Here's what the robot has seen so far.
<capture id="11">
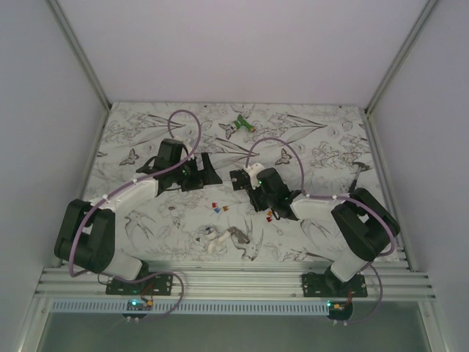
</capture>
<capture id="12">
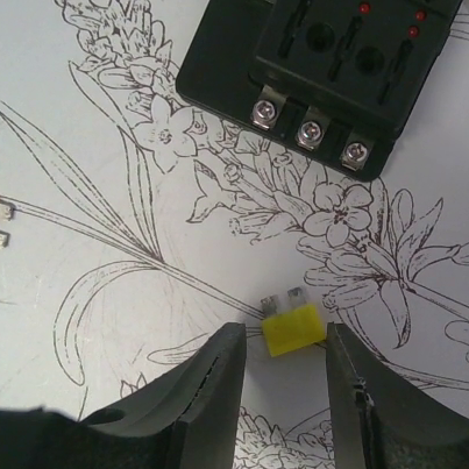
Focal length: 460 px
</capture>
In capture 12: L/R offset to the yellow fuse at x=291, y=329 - 0.006 m right
